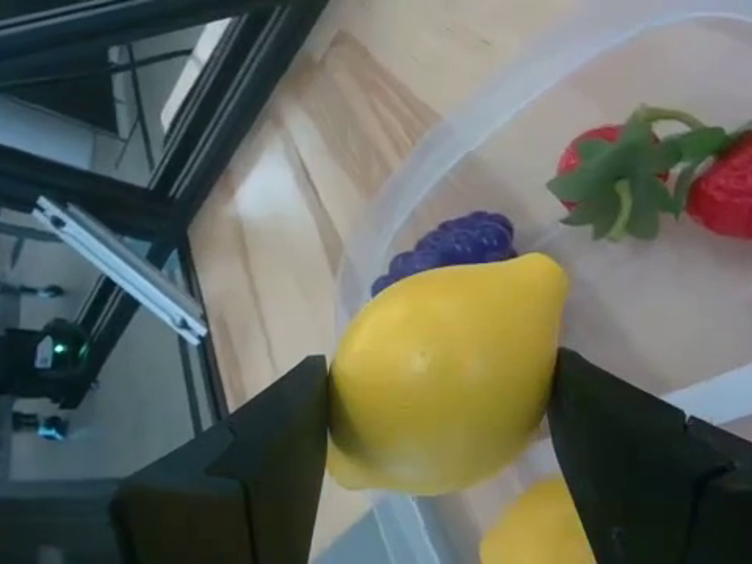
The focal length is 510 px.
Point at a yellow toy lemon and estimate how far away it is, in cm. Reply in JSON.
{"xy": [445, 373], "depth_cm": 8.8}
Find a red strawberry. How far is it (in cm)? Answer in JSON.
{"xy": [740, 173], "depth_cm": 12.6}
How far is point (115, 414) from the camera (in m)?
0.468
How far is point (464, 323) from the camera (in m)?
0.091
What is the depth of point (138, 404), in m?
0.434
